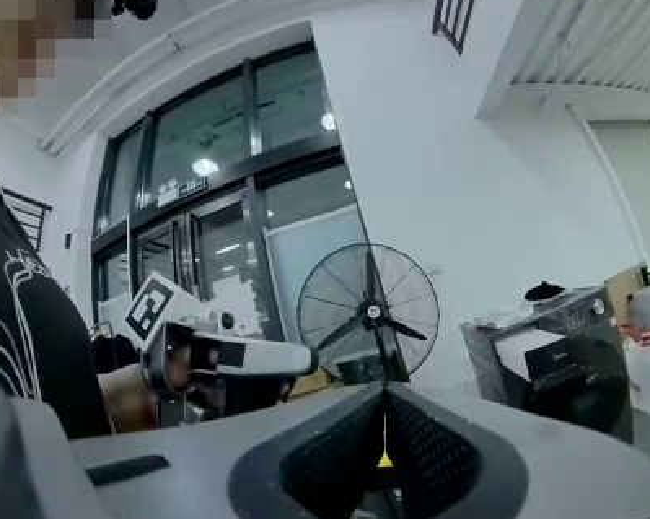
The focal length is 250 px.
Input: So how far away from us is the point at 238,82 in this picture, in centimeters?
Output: The camera is 288.4 centimeters from the point at 238,82.
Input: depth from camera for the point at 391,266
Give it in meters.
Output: The depth is 1.388 meters.
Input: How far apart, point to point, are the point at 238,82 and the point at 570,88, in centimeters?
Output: About 385.8 centimeters.
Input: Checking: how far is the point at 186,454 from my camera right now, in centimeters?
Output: 5.2 centimeters, roughly.
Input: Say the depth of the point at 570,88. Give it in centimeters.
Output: 136.2 centimeters or so.
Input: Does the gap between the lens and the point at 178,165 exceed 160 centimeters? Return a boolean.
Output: true
